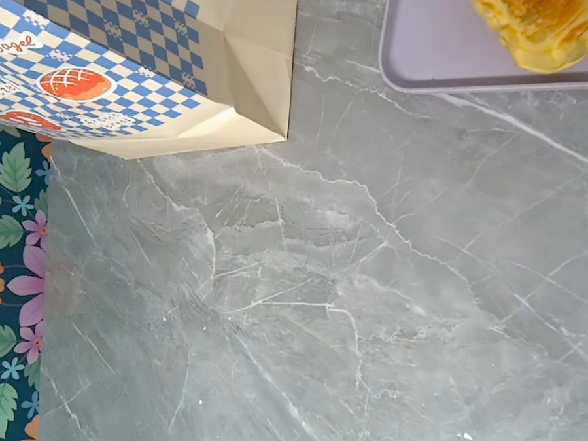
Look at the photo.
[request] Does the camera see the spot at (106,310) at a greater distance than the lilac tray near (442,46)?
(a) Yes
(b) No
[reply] (a) Yes
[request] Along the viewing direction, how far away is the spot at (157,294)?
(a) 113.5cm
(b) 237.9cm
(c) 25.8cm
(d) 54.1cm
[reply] (d) 54.1cm
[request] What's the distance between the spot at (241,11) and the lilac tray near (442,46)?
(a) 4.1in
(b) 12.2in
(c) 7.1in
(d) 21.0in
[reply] (c) 7.1in
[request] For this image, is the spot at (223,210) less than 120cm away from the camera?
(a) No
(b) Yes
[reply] (b) Yes
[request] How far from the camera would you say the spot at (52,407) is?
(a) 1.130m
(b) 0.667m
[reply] (b) 0.667m
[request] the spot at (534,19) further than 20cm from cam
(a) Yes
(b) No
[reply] (a) Yes
